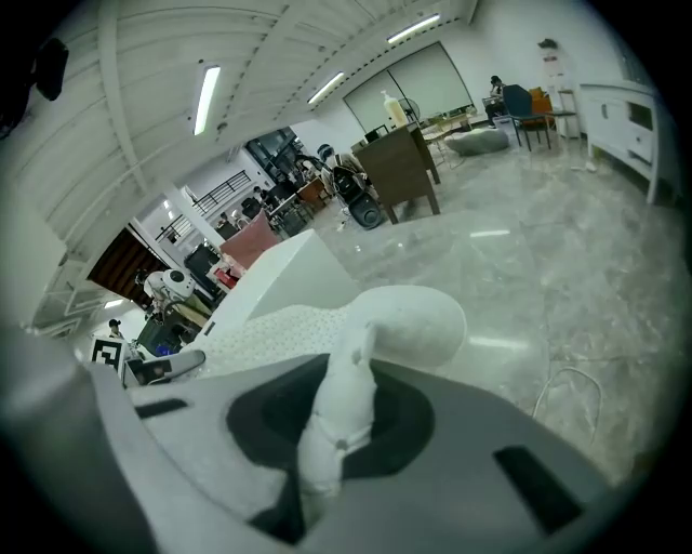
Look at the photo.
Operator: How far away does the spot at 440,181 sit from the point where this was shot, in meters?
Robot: Depth: 1.600 m.
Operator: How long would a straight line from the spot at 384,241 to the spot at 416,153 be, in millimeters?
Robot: It comes to 757 mm.
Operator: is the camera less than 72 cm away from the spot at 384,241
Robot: No
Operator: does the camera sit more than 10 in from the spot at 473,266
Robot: Yes
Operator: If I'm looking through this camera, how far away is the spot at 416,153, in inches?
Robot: It's 37.0 in away.
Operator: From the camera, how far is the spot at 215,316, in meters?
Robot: About 0.879 m.
